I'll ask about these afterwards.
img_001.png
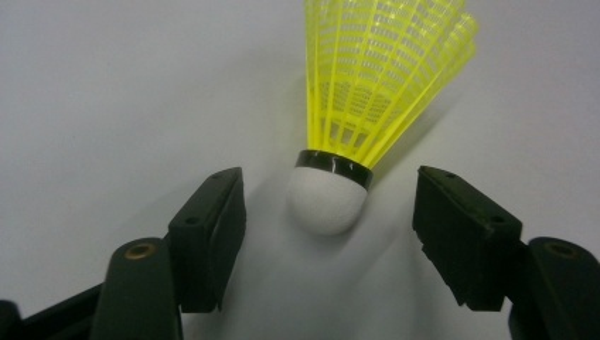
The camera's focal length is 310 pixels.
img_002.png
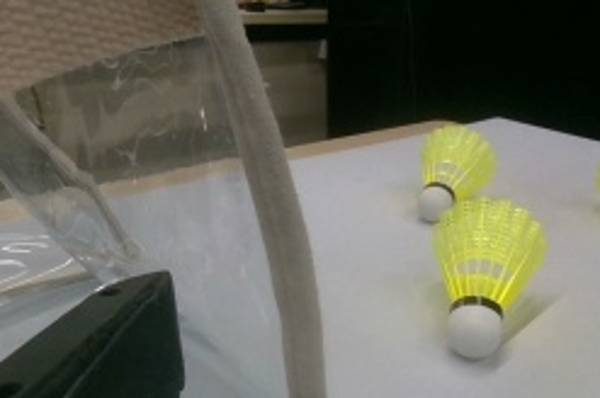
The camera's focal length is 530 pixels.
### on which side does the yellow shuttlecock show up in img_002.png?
right

